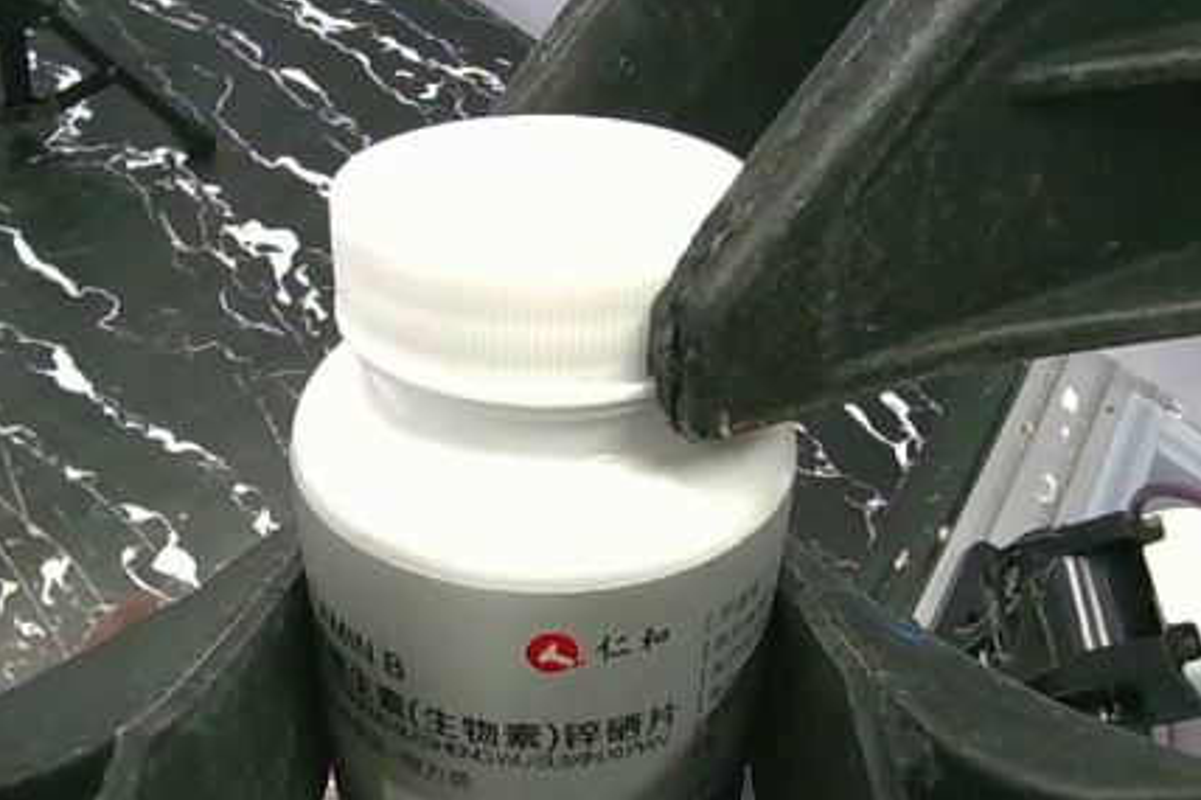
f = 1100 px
Quick check: width of the white cap at 503,245?
[a] 6.1 cm
[b] 13.3 cm
[c] 2.8 cm

c

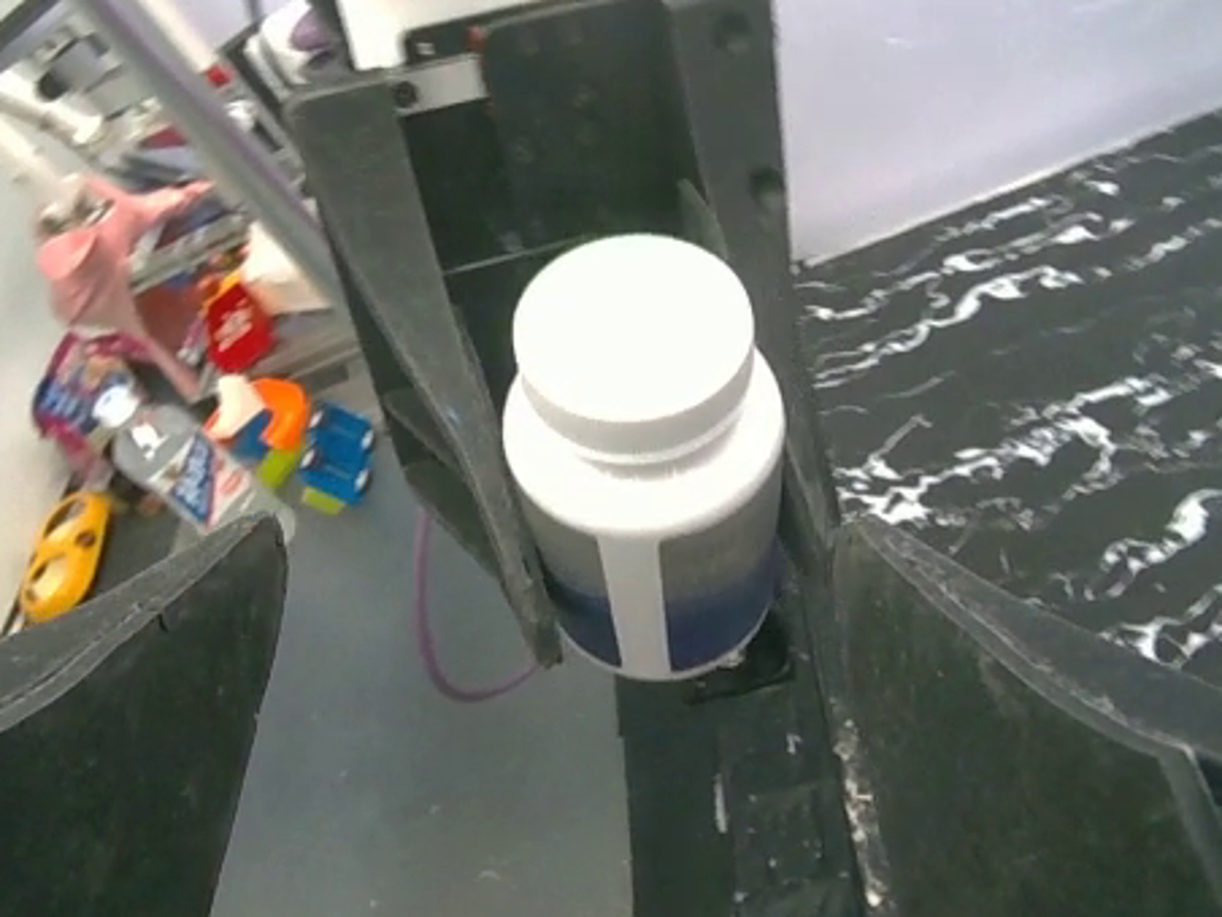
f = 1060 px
Quick check: width of the white bottle at 647,426?
[a] 8.2 cm
[b] 14.4 cm
[c] 4.7 cm

c

